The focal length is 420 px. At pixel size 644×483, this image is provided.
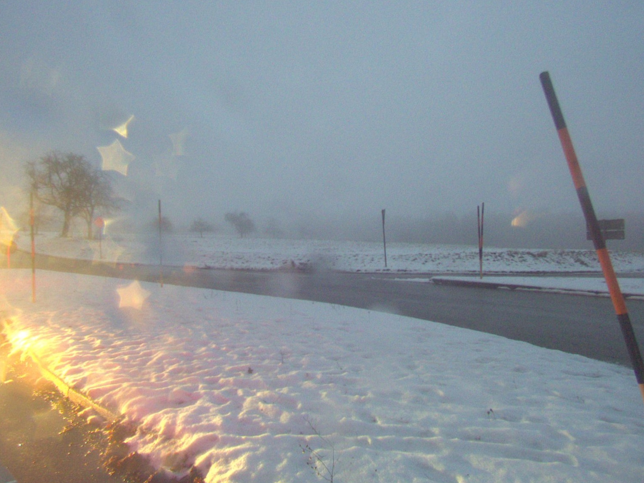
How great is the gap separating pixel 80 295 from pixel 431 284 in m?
9.66

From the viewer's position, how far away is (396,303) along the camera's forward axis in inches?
370

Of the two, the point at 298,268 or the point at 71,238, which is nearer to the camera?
the point at 298,268

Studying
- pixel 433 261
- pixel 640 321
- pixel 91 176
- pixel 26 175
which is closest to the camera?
pixel 640 321

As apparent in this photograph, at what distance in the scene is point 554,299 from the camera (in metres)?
10.5

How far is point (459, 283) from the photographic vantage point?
42.3ft

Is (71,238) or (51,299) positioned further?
(71,238)

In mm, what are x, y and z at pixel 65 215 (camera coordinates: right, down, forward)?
(-28783, -2820, 46652)

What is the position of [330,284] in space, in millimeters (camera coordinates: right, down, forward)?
(258, 1303, 13229)

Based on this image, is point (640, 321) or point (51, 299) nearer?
point (640, 321)

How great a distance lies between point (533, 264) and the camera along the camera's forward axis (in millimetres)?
25610

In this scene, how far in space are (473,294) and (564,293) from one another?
7.95ft

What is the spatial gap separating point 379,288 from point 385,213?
373 inches

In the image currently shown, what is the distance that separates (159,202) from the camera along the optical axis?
34.9ft

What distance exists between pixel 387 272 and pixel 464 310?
11.1m

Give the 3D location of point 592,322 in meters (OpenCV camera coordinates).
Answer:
(4.61, 1.34, 7.37)

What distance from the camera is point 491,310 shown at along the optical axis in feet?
27.6

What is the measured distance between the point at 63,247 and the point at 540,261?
39927mm

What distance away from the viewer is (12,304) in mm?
8651

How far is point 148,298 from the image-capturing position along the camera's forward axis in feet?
27.8

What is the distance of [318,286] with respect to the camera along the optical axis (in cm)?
1269

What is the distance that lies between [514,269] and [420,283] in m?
10.3

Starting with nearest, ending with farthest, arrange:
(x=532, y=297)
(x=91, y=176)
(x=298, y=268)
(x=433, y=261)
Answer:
(x=532, y=297) < (x=298, y=268) < (x=433, y=261) < (x=91, y=176)
